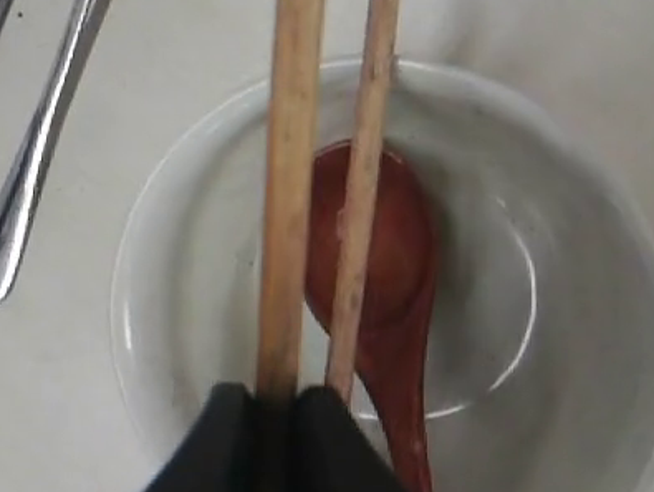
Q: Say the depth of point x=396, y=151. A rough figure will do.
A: ~22 centimetres
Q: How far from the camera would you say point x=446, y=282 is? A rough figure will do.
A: ~23 centimetres
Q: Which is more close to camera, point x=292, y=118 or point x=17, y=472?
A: point x=292, y=118
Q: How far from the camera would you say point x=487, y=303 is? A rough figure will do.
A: ~22 centimetres
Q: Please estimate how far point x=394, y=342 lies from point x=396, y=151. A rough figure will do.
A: ~5 centimetres
